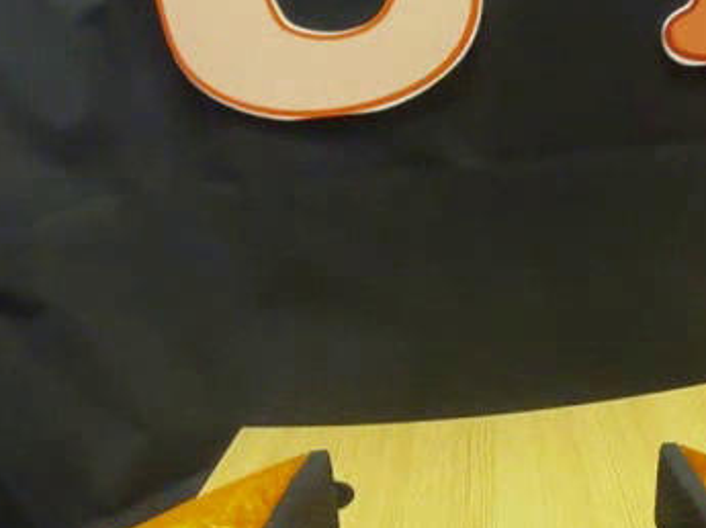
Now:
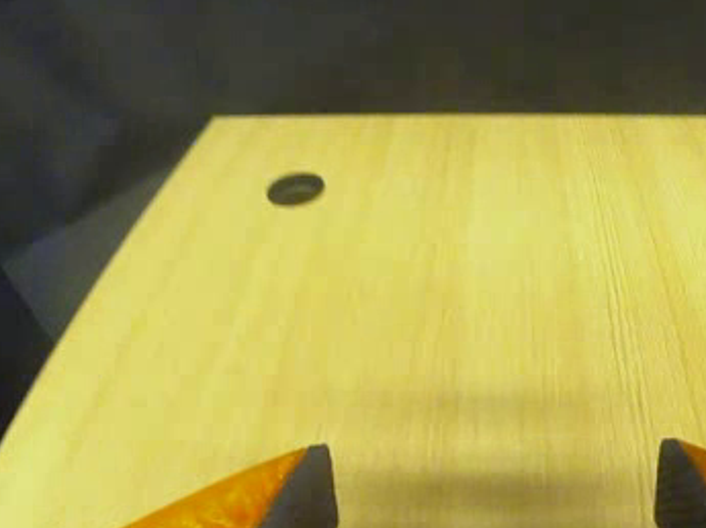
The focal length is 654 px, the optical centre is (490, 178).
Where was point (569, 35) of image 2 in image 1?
[573, 334]
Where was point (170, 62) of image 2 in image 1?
[194, 381]
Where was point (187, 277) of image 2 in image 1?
out of view
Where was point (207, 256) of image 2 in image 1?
out of view
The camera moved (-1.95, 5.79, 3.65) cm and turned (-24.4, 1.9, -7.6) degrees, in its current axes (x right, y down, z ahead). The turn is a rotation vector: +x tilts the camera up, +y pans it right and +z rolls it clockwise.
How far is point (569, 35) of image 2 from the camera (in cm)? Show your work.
In image 1: (573, 334)
Lens distortion: too large to triangulate
Depth ≈ 56.7 cm
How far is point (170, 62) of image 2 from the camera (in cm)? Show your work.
In image 1: (194, 381)
Lens distortion: too large to triangulate
Depth ≈ 58.7 cm
